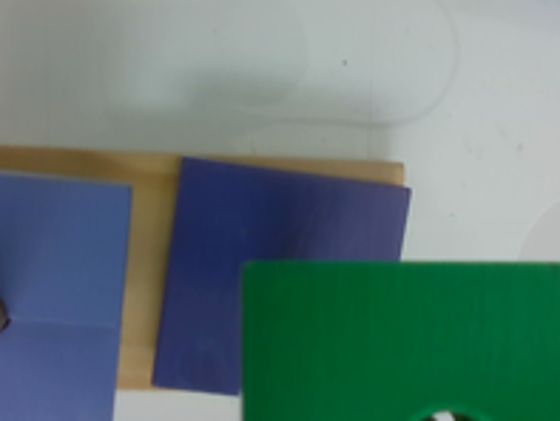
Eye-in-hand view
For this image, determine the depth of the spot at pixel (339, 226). 300 millimeters
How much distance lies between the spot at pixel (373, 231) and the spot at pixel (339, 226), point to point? 12 millimeters
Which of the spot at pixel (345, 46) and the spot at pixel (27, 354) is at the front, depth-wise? the spot at pixel (27, 354)
